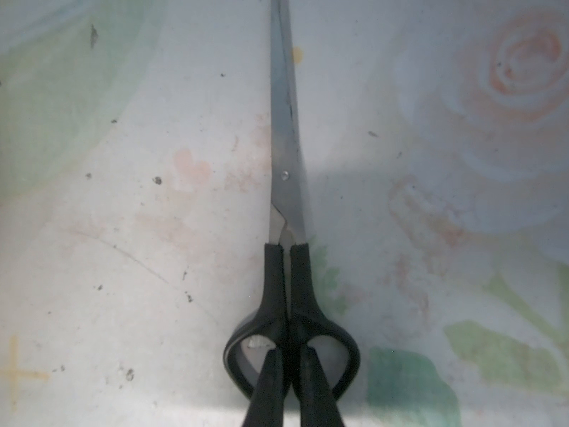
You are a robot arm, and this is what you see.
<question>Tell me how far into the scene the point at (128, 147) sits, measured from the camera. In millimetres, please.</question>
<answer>~100 millimetres</answer>
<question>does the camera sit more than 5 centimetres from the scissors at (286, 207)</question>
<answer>yes</answer>
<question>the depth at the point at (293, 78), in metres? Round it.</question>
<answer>~0.10 metres</answer>
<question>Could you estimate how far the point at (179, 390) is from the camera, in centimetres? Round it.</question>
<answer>~10 centimetres</answer>
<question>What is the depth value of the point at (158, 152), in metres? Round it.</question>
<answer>~0.10 metres</answer>
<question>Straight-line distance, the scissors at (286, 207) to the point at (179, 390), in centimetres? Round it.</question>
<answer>~8 centimetres</answer>
